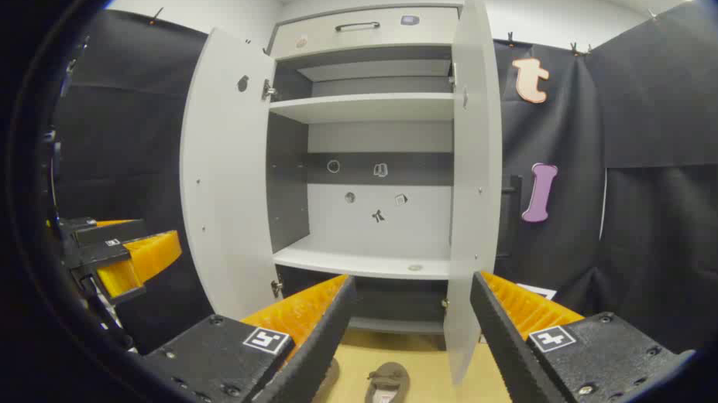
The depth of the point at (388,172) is 0.81 metres.
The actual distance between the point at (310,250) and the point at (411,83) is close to 0.67 metres.
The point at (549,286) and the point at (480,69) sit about 1.27 metres from each other.
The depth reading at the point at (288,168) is 0.74 metres.
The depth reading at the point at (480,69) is 0.23 metres.
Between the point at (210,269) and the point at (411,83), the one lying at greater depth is the point at (411,83).
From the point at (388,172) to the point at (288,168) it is 0.33 metres.
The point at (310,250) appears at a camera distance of 0.72 metres.
